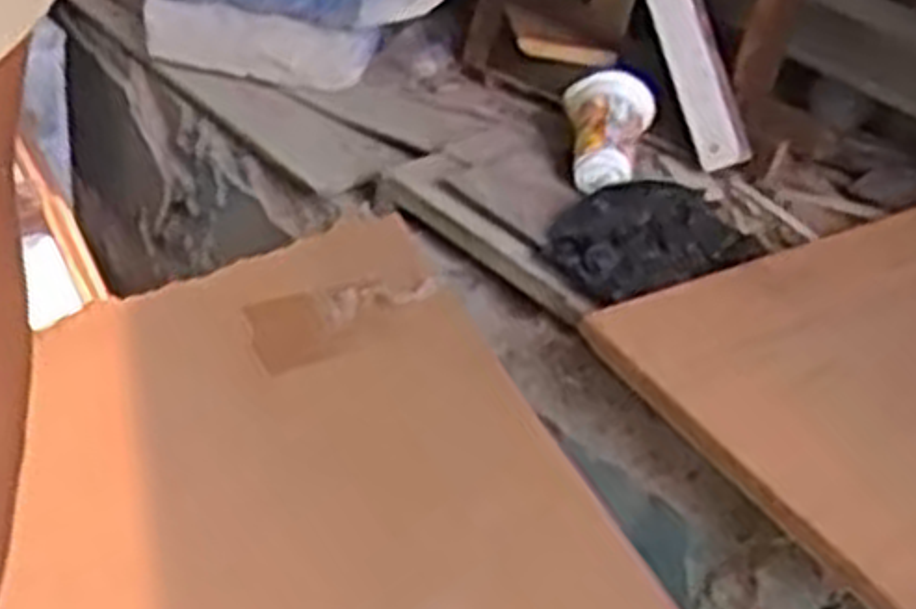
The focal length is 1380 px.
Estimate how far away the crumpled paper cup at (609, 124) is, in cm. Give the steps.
Endpoints: (609, 69), (609, 187)
Real size ~ 9.6 cm
Size in the image = 187 - 69 = 118 px
Distance from the camera = focal length * real size / size in the image = 1380 * 9.6 / 118 = 112.3 cm
